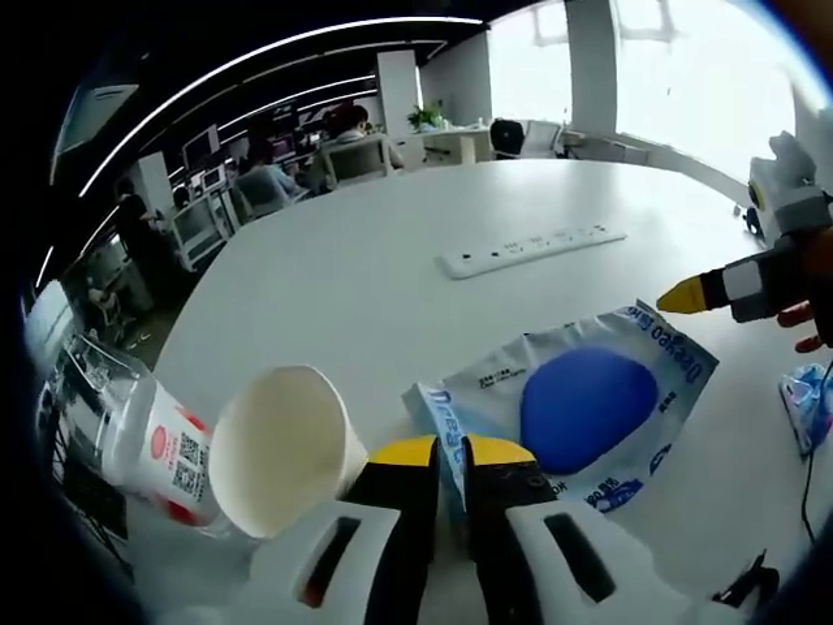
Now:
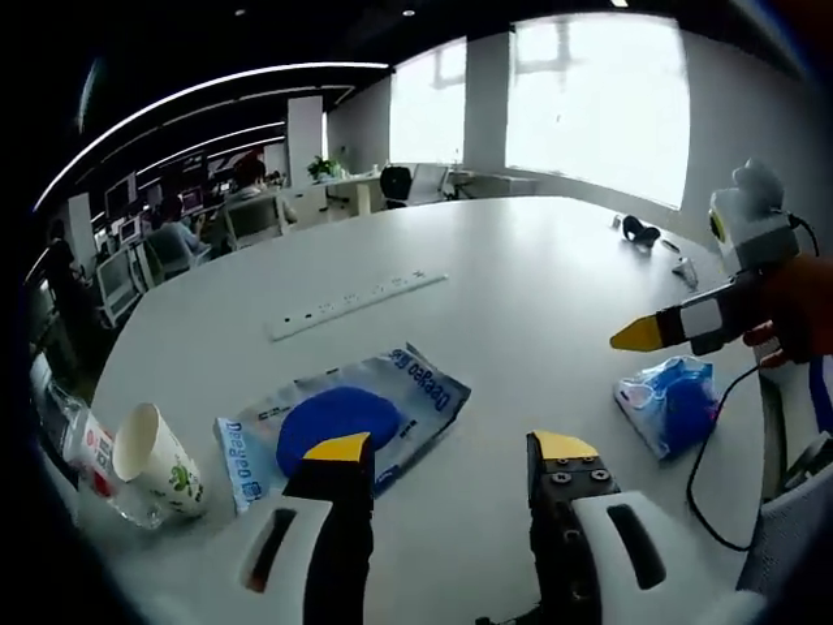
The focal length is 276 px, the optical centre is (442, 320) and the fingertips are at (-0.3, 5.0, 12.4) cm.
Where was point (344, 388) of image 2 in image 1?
[591, 349]
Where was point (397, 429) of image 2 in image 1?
[656, 401]
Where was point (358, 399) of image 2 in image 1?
[611, 363]
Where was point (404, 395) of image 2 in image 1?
[654, 362]
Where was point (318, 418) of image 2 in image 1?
[570, 385]
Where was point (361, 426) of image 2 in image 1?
[624, 396]
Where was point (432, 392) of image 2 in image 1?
[683, 361]
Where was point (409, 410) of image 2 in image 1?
[663, 381]
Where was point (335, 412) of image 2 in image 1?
[587, 378]
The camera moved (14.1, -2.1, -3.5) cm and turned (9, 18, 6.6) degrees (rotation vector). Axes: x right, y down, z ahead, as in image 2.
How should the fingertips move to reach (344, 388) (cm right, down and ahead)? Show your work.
In image 1: (591, 349)
Lens distortion: too large to triangulate
Estimated depth ≈ 23.4 cm
Right of the camera ≈ -8.9 cm
Down from the camera ≈ 6.2 cm
From the fingertips = (right, down, depth) − fingertips = (-8.9, 6.2, 23.4) − (-0.3, 5.0, 12.4) = (-8.6, 1.2, 11.0) cm
If I closed now, would that point be between the fingertips? no
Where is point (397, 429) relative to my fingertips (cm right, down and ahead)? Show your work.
In image 1: (656, 401)
Lens distortion: too large to triangulate
Estimated depth ≈ 20.9 cm
Right of the camera ≈ -3.6 cm
Down from the camera ≈ 8.7 cm
From the fingertips = (right, down, depth) − fingertips = (-3.6, 8.7, 20.9) − (-0.3, 5.0, 12.4) = (-3.3, 3.7, 8.5) cm
If I closed now, would that point be between the fingertips? no
